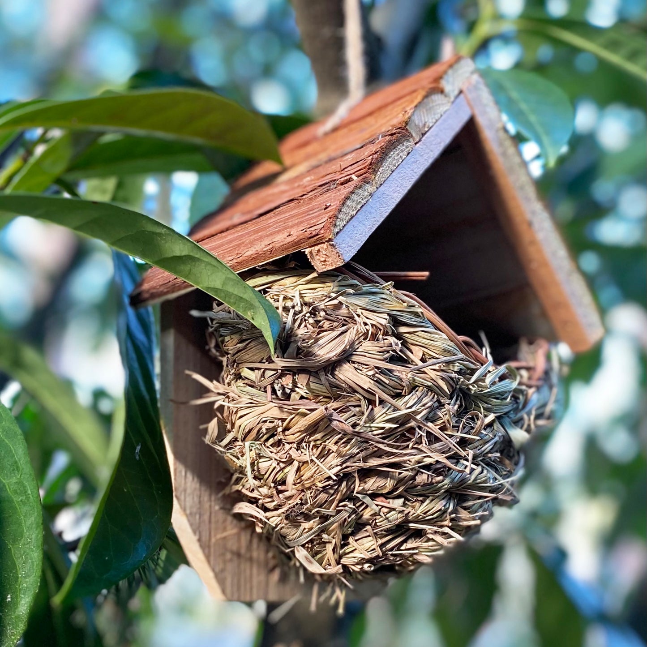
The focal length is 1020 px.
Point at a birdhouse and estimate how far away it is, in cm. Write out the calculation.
Position in the image: (387, 224)
Endpoints: (174, 527), (500, 116)
Size in the image = sqrt((500 - 174)**2 + (527 - 116)**2) = 525 px
Physical size ~ 19.7 cm
Depth = focal length * physical size / size in the image = 1020 * 19.7 / 525 = 38.3 cm
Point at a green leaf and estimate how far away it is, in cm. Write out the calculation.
Position in the image: (133, 468)
Endpoints: (113, 585), (133, 261)
Size in the image = sqrt((133 - 113)**2 + (585 - 261)**2) = 325 px
Physical size ~ 11.0 cm
Depth = focal length * physical size / size in the image = 1020 * 11.0 / 325 = 34.5 cm
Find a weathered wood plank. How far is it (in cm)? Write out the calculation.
Position in the image: (207, 474)
Endpoints: (163, 303), (241, 598)
Size in the image = sqrt((241 - 163)**2 + (598 - 303)**2) = 305 px
Physical size ~ 11.2 cm
Depth = focal length * physical size / size in the image = 1020 * 11.2 / 305 = 37.5 cm
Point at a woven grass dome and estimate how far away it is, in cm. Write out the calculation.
Position in the image: (367, 421)
Endpoints: (193, 374), (517, 470)
Size in the image = sqrt((517 - 193)**2 + (470 - 374)**2) = 338 px
Physical size ~ 11.1 cm
Depth = focal length * physical size / size in the image = 1020 * 11.1 / 338 = 33.5 cm
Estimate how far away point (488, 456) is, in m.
0.35
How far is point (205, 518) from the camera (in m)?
0.37
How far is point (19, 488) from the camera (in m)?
0.32
